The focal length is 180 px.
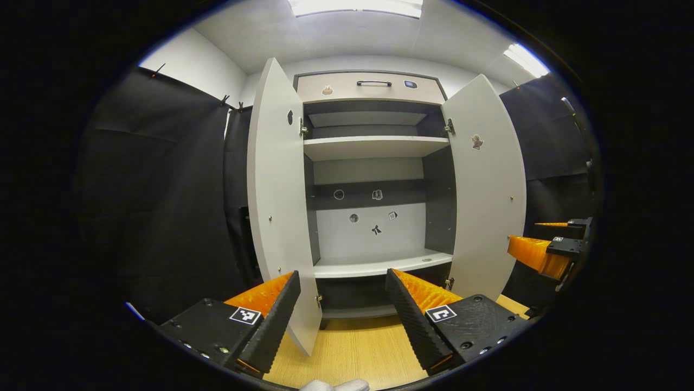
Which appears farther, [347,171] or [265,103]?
[347,171]

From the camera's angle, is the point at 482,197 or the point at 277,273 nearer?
the point at 277,273

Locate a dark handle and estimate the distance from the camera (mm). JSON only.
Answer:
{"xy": [374, 83], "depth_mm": 436}

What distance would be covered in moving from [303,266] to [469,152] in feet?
1.76

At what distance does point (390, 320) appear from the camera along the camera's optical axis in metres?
0.53

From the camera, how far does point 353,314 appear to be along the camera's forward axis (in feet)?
1.65

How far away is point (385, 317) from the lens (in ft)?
1.80

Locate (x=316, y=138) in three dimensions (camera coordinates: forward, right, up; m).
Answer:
(0.699, -0.124, 0.289)

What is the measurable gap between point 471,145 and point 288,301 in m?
0.50

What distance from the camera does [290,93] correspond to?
0.33 m

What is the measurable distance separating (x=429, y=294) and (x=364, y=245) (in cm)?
67.6

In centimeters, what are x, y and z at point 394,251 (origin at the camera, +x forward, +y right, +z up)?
(74.2, 22.4, -28.3)

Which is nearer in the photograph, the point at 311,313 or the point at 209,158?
the point at 311,313

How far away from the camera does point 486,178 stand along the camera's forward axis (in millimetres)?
305

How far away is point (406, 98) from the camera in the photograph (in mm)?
438

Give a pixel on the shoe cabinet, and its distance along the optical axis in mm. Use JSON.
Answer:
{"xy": [374, 146], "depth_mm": 518}

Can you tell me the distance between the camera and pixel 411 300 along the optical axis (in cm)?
8.7

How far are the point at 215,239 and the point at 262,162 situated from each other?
741 mm

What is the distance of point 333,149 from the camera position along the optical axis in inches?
20.42
